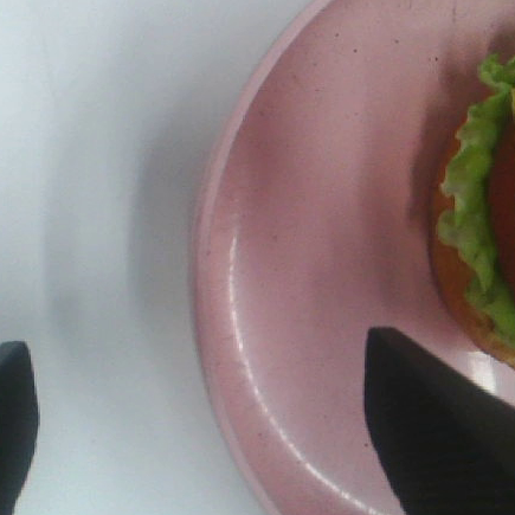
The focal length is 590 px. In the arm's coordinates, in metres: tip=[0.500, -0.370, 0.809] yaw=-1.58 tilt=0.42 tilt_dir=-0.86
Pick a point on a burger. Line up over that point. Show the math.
Burger: pixel (512, 232)
Going straight down, the gripper lands at: (120, 306)
Gap right in the picture: about 0.100 m
Gap up in the picture: about 0.024 m
Picture right, in the arm's axes = (cos(yaw), sin(yaw)) = (cos(-1.58), sin(-1.58)) = (-0.009, -1.000)
Picture up, in the arm's axes = (-sin(yaw), cos(yaw)) = (1.000, -0.009)
Move = gap right * picture right + gap up * picture up = 0.100 * (-0.009, -1.000) + 0.024 * (1.000, -0.009) = (0.023, -0.100) m
Target = tip + move = (0.500, -0.370) + (0.023, -0.100) = (0.523, -0.470) m
Distance to move = sqrt(0.023^2 + (-0.100)^2) = 0.103 m
Lined up before moving (within 0.02 m)? 0.103 >= 0.02, so no
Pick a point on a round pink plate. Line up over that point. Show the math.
Round pink plate: pixel (322, 257)
Going straight down, the gripper lands at: (120, 306)
Gap right in the picture: about 0.065 m
Gap up in the picture: about 0.013 m
Picture right, in the arm's axes = (cos(yaw), sin(yaw)) = (cos(-1.58), sin(-1.58)) = (-0.009, -1.000)
Picture up, in the arm's axes = (-sin(yaw), cos(yaw)) = (1.000, -0.009)
Move = gap right * picture right + gap up * picture up = 0.065 * (-0.009, -1.000) + 0.013 * (1.000, -0.009) = (0.012, -0.065) m
Target = tip + move = (0.500, -0.370) + (0.012, -0.065) = (0.512, -0.435) m
Distance to move = sqrt(0.012^2 + (-0.065)^2) = 0.066 m
Lined up before moving (within 0.02 m)? 0.066 >= 0.02, so no
